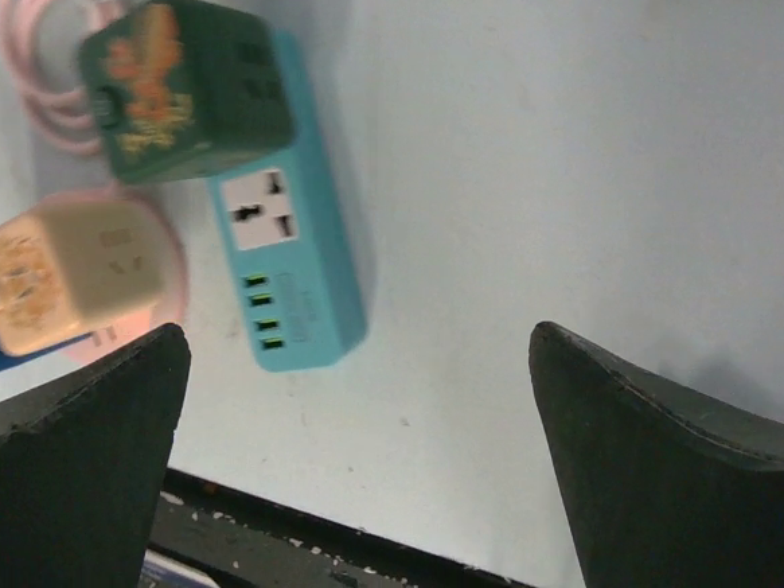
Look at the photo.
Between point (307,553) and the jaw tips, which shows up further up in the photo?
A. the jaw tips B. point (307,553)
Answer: A.
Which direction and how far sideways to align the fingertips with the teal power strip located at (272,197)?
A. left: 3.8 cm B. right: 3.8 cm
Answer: A.
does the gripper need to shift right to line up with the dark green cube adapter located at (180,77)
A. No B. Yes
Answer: A.
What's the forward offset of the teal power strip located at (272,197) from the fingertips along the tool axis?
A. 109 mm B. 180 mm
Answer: A.
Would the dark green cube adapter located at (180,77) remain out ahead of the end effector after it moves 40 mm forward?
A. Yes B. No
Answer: A.
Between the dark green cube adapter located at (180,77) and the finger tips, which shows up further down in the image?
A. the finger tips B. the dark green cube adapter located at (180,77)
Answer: A.
